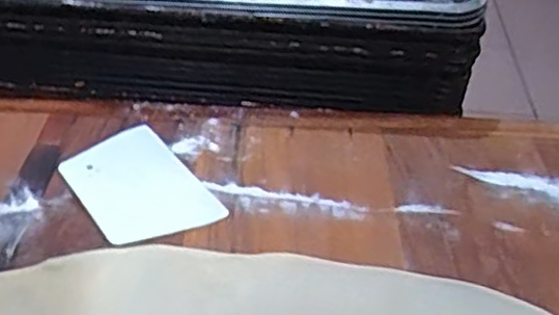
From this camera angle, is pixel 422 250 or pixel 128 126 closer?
pixel 422 250

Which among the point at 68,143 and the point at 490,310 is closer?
the point at 490,310

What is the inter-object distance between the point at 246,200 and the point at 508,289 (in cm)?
21.5

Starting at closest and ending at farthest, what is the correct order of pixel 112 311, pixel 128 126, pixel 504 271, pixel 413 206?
pixel 112 311
pixel 504 271
pixel 413 206
pixel 128 126

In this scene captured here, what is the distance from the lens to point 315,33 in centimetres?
66.9

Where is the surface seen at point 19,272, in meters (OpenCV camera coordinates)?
(-0.187, 0.083, 0.495)

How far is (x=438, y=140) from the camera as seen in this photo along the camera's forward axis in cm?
66.1

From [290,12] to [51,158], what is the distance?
264 mm

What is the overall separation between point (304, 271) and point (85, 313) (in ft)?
0.520

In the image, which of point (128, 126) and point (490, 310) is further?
point (128, 126)

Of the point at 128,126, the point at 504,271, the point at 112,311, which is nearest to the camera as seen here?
the point at 112,311

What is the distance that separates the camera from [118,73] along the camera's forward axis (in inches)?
27.91

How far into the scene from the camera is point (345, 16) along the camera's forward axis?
0.667 metres

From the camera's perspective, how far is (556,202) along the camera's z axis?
60.8cm

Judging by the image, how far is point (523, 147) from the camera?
64.6cm

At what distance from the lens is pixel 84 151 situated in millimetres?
619

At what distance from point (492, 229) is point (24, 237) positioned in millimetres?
372

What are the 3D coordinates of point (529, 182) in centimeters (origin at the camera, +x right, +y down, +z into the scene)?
(21.9, 2.2, 62.2)

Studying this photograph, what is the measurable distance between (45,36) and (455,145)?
41.6 centimetres

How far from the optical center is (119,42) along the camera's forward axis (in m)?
0.689

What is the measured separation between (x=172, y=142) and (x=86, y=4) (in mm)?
167

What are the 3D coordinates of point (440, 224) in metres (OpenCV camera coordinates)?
(0.130, 0.054, 0.572)

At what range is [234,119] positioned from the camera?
0.681 meters
